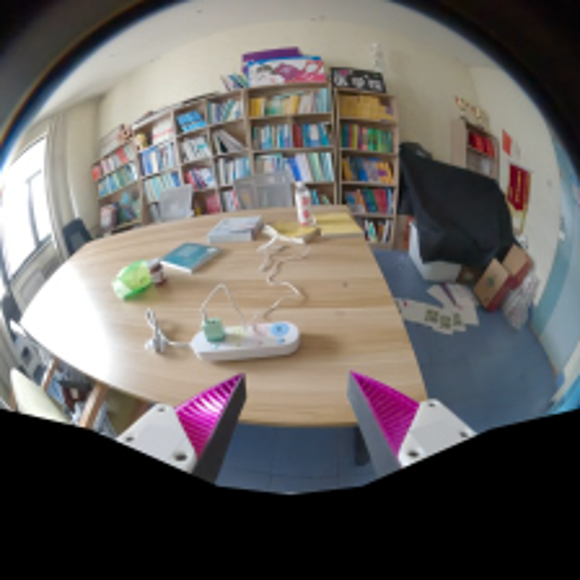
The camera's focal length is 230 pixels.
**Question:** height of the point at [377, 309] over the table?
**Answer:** 0.000 m

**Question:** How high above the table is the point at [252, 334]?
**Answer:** 0.036 m

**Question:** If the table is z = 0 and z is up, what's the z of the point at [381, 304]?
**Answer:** 0.000 m

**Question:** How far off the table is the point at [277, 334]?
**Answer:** 0.034 m

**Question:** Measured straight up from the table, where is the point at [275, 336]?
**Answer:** 0.035 m

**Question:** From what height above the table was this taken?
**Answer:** 0.381 m

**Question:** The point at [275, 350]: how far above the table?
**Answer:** 0.025 m

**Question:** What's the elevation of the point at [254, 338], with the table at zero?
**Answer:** 0.036 m

